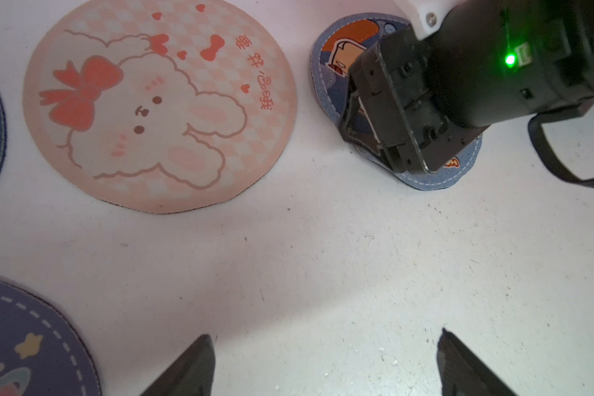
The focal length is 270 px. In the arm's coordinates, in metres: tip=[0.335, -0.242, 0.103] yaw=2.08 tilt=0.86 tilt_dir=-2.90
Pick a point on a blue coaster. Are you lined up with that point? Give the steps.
Blue coaster: at (355, 32)
Spot straight below the gripper: (282, 328)
Offset right in the picture ≈ 0.059 m
Offset up in the picture ≈ 0.244 m
Picture right, in the arm's axes = (cos(yaw), sin(yaw)) = (cos(2.08), sin(2.08)) = (-0.487, 0.873)
Picture up, in the arm's axes = (-sin(yaw), cos(yaw)) = (-0.873, -0.487)
Move = offset right * picture right + offset up * picture up = 0.059 * (-0.487, 0.873) + 0.244 * (-0.873, -0.487) = (-0.242, -0.067) m
Goal = tip + move = (0.335, -0.242) + (-0.242, -0.067) = (0.093, -0.309) m
Length of the move = sqrt((-0.242)^2 + (-0.067)^2) = 0.251 m
Lined up (within 0.02 m)? 0.251 >= 0.02, so no
